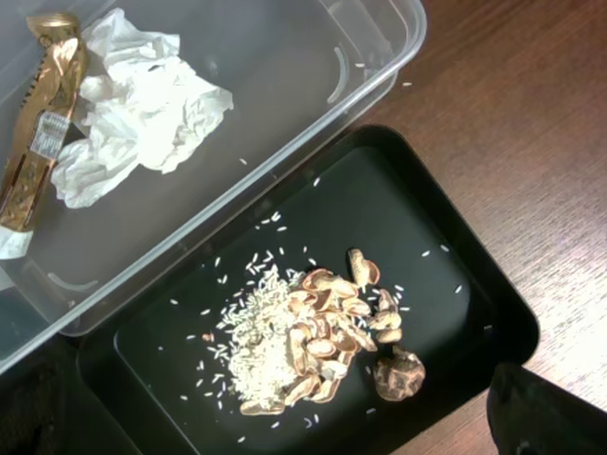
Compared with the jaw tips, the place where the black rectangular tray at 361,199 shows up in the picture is higher.
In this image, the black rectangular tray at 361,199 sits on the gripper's right.
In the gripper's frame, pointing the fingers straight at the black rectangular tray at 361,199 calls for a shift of 62 millimeters to the right and 49 millimeters down.
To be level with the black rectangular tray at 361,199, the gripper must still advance 227 millimeters.
